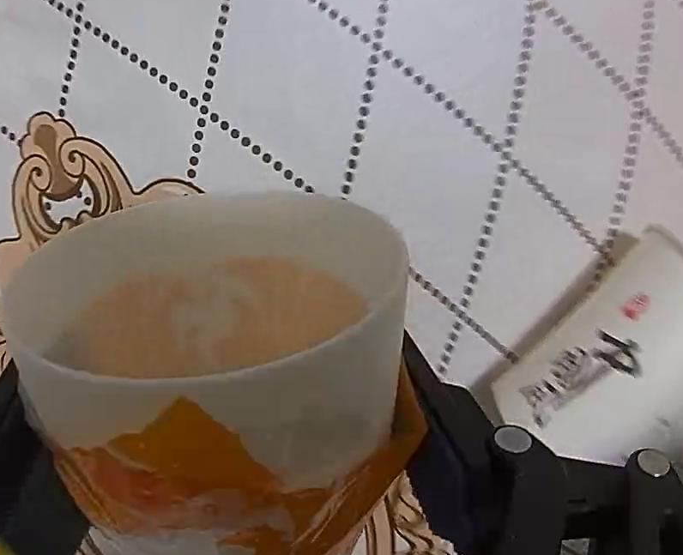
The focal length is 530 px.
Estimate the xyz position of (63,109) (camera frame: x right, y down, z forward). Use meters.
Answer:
(-0.110, -0.066, 0.181)

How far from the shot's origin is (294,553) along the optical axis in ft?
0.277

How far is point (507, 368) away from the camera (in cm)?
22.2

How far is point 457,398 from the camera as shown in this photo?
97 mm

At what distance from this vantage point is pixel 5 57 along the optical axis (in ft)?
0.567

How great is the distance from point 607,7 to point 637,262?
0.103 metres

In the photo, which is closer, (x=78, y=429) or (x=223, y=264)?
(x=78, y=429)

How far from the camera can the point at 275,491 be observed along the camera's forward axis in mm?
73

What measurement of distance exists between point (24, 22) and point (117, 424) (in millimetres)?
190

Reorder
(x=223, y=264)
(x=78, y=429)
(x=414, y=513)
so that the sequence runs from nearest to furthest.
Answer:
(x=78, y=429) → (x=223, y=264) → (x=414, y=513)

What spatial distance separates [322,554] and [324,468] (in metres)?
0.026

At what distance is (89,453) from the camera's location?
6.8 centimetres

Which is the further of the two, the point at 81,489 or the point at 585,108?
the point at 585,108

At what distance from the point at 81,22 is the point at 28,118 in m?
0.047

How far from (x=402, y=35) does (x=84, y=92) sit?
12.7 centimetres

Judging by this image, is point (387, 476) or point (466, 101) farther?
point (466, 101)

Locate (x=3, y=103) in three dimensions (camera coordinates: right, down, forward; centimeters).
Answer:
(-14.0, -7.1, 17.9)

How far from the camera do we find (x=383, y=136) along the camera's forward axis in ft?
0.631

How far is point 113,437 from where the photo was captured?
66 mm

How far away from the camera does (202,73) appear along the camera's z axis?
181 millimetres

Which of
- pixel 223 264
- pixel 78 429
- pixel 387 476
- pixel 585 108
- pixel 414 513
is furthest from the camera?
pixel 414 513

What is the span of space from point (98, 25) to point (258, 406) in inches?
6.96

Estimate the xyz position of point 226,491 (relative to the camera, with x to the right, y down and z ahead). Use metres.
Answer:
(-0.015, 0.031, 0.070)
